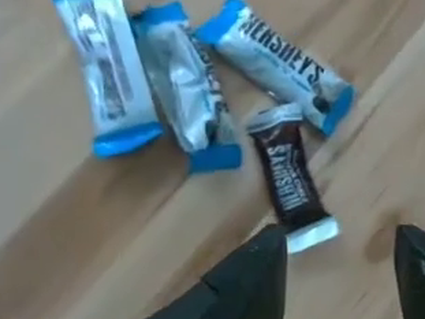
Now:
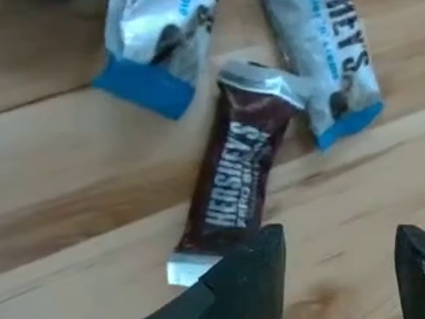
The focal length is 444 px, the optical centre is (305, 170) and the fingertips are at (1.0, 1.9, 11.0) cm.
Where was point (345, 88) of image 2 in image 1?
[318, 93]
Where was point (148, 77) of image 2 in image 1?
[212, 153]
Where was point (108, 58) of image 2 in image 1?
[189, 156]
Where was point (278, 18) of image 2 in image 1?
[259, 80]
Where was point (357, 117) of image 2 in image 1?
[339, 103]
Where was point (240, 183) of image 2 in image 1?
[291, 179]
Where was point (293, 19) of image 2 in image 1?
[266, 76]
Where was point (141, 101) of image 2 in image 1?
[216, 168]
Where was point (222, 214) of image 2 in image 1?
[291, 200]
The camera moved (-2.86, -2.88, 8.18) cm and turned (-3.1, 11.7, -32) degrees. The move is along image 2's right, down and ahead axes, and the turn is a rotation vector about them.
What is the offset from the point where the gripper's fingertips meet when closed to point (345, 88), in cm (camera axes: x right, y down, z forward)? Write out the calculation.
Match in image 1: (318, 93)
Lens distortion: small
With the camera's turn undone = (318, 93) rotated by (3.1, -11.7, 32) degrees = (277, 63)
Parallax in x = 277 - 345 = -68 px
Pixels from centre = 277 - 305 = -28 px
Depth = (focal length * move right - pixels from centre * move ahead) / parallax = (444 * (-2.86) - (-28) * 8.18) / (-68) = (-1269.84 - (-229.04)) / (-68) = -1040.8 / (-68) = 15.3 cm
Right of the camera = (x - centre x) * depth / focal length = (345 - 305) * 15.3 / 444 = 1.4 cm
Down from the camera = (y - centre y) * depth / focal length = (88 - 170) * 15.3 / 444 = -2.8 cm
From the fingertips = (right, down, depth) - fingertips = (1.4, -2.8, 15.3) - (1.0, 1.9, 11.0) = (0.4, -4.7, 4.3) cm
Between the fingers? no
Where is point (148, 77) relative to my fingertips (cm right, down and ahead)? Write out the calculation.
Match in image 1: (212, 153)
Lens distortion: small
With the camera's turn undone = (212, 153) rotated by (3.1, -11.7, 32) degrees = (148, 52)
Parallax in y = 52 - 77 = -25 px
Pixels from centre = 52 - 170 = -118 px
Depth = (focal length * move down - pixels from centre * move ahead) / parallax = (444 * (-2.88) - (-118) * 8.18) / (-25) = (-1278.72 - (-965.24)) / (-25) = -313.48 / (-25) = 12.5 cm
Right of the camera = (x - centre x) * depth / focal length = (148 - 305) * 12.5 / 444 = -4.4 cm
Down from the camera = (y - centre y) * depth / focal length = (77 - 170) * 12.5 / 444 = -2.6 cm
From the fingertips = (right, down, depth) - fingertips = (-4.4, -2.6, 12.5) - (1.0, 1.9, 11.0) = (-5.4, -4.5, 1.5) cm
Between the fingers? no
